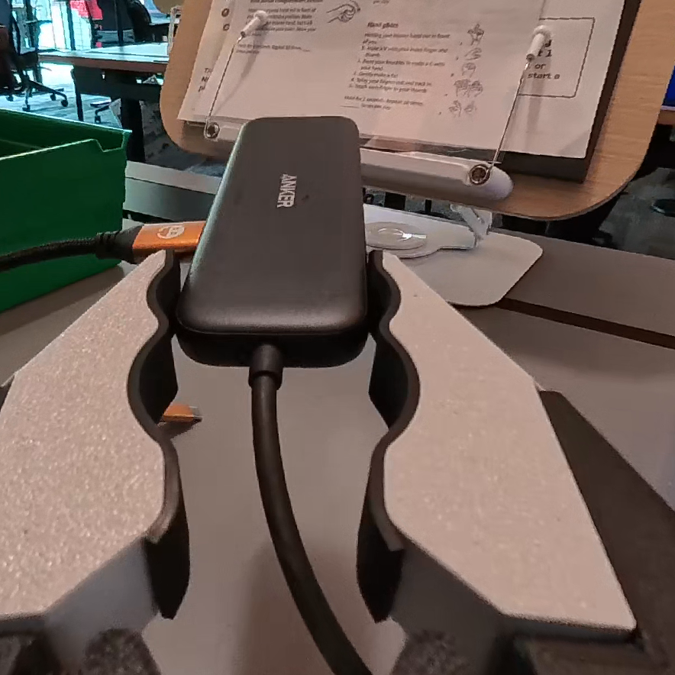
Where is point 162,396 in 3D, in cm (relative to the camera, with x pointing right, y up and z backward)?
(-3.1, -1.0, -10.6)

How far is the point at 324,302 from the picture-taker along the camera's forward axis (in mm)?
123

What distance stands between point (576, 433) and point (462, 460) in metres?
0.02

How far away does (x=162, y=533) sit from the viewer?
0.230 ft

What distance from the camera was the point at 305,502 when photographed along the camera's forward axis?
0.863 ft

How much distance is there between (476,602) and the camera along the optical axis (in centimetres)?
6.7

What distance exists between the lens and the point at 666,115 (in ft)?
4.63

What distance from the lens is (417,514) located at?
0.247 ft

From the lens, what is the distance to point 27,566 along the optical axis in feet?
0.21

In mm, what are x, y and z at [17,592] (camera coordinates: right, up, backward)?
(-34, -27, -62)

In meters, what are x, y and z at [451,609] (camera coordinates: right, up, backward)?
(0.012, -0.029, -0.069)

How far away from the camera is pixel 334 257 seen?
13.6 cm

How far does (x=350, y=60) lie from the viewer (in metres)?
0.40
